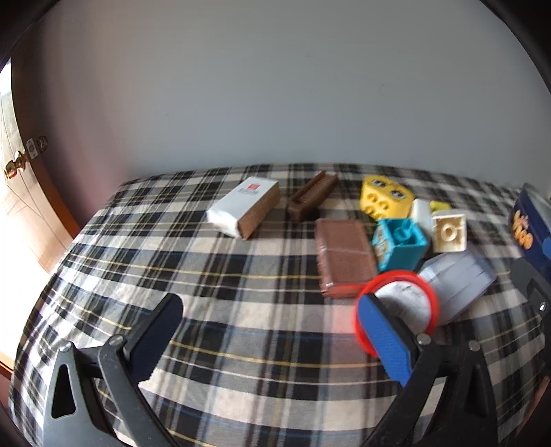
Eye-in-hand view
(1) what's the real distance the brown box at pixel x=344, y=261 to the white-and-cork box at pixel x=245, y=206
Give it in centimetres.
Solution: 10.7 centimetres
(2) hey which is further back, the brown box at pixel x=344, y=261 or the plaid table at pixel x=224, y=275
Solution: the plaid table
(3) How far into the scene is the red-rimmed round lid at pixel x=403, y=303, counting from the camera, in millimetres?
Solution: 112 millimetres
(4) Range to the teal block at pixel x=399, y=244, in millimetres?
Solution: 134 millimetres
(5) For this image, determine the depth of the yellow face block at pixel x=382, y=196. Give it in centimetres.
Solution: 18.7 centimetres
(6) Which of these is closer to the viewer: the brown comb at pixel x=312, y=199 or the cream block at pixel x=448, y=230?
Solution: the cream block
